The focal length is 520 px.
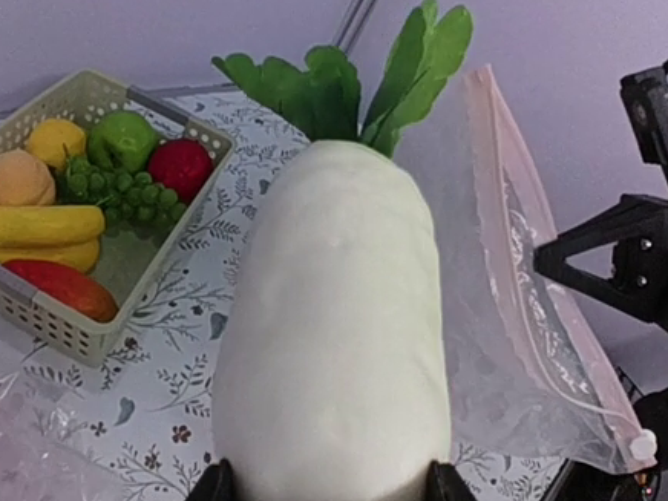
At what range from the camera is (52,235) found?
1.304 ft

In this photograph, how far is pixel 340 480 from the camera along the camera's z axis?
0.082 meters

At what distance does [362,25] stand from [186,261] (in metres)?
0.586

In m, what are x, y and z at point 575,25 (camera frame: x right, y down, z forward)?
(0.345, -0.316, 0.640)

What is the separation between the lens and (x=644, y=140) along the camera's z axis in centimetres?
26.3

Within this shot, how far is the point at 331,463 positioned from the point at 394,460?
0.011 meters

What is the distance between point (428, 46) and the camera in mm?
173

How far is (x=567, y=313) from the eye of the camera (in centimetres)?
28.0

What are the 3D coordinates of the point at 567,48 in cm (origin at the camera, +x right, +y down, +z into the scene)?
(33.6, -28.6, 65.9)

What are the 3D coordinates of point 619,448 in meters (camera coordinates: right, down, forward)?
(0.158, 0.111, 0.247)

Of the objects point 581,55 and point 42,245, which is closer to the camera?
point 42,245

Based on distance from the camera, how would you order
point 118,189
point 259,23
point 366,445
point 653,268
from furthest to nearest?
point 259,23 → point 118,189 → point 653,268 → point 366,445

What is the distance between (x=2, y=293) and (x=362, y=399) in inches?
14.84

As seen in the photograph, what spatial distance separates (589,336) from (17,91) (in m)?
0.643

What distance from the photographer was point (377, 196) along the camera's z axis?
13.2cm

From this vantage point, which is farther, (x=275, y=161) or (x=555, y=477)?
(x=275, y=161)

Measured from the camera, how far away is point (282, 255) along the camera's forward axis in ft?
0.385

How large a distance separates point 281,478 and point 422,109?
0.127m

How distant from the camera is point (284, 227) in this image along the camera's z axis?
12.4 cm

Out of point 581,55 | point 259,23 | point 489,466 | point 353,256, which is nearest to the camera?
point 353,256

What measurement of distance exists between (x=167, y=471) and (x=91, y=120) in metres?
0.405

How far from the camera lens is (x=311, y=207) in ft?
0.412
